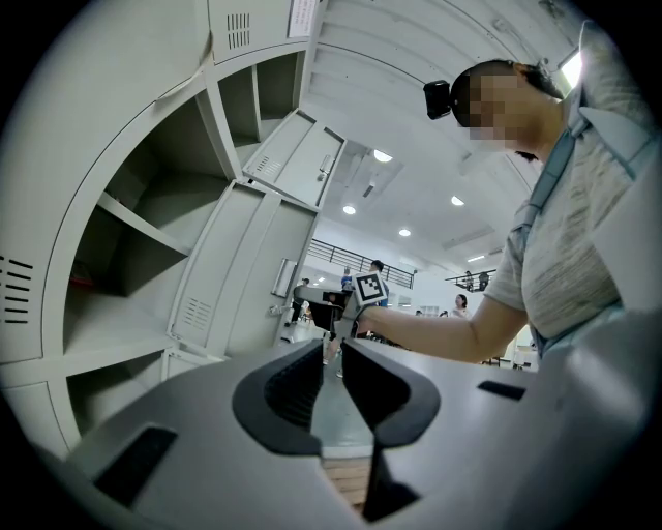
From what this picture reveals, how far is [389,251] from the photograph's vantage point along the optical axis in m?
5.118

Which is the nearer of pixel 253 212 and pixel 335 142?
pixel 253 212

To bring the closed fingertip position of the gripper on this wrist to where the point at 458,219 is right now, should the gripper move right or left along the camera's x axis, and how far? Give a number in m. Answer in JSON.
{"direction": "right", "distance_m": 3.258}

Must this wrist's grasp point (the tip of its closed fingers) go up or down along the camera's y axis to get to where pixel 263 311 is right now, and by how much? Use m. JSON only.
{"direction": "down", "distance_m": 0.046}

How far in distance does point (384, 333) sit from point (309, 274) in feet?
14.569

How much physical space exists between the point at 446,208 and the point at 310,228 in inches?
167.07

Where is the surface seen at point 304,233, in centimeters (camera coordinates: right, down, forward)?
(-6.8, -7.9, 37.3)

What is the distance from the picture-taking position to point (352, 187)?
3.761 m

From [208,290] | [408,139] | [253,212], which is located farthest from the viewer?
[408,139]

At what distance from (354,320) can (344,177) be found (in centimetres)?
399.8

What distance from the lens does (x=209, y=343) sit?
0.272 metres

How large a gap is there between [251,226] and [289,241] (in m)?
0.095

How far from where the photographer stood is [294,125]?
450 millimetres

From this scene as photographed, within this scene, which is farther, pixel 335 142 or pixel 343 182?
pixel 343 182

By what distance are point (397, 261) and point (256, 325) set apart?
17.524ft

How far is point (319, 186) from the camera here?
47.6cm

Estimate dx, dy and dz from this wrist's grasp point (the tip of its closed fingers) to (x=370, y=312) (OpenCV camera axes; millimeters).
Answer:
(74, 45, 213)

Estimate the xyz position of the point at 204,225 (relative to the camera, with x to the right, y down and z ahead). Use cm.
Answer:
(-33.2, -10.6, 33.3)

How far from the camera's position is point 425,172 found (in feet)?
4.375

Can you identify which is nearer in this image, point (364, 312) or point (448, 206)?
point (364, 312)

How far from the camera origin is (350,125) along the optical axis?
111.9cm

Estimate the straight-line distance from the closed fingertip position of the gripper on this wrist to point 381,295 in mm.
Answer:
241

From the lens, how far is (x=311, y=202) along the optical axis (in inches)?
17.97

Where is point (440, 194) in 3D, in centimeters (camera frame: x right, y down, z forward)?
(245.6, -164.9, 299.8)

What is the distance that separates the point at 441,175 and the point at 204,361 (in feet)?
6.911

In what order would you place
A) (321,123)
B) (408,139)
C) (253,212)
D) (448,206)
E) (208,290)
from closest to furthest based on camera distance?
(208,290) < (253,212) < (321,123) < (408,139) < (448,206)

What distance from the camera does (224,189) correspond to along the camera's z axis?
332 millimetres
